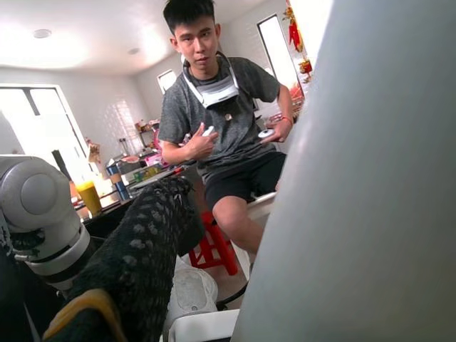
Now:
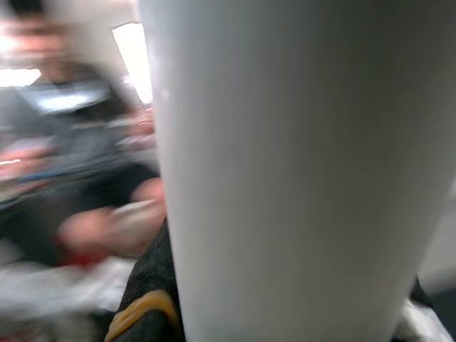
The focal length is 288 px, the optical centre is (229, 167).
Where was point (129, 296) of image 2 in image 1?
on the gripper
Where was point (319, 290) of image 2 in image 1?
out of view
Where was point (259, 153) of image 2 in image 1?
out of view
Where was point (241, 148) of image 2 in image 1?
out of view
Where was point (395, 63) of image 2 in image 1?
out of view
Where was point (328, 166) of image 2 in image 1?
out of view
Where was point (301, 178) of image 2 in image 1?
out of view
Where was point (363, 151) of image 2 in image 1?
out of view
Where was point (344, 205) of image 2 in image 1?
out of view
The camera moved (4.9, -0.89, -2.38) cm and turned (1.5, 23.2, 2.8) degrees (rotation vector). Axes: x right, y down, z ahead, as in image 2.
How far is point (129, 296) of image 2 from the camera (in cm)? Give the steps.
In image 1: it moves with the camera, so can't triangulate
Depth by eye ≈ 6.2 cm
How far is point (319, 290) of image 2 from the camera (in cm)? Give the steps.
In image 1: out of view, so can't triangulate
Depth by eye ≈ 5.4 cm
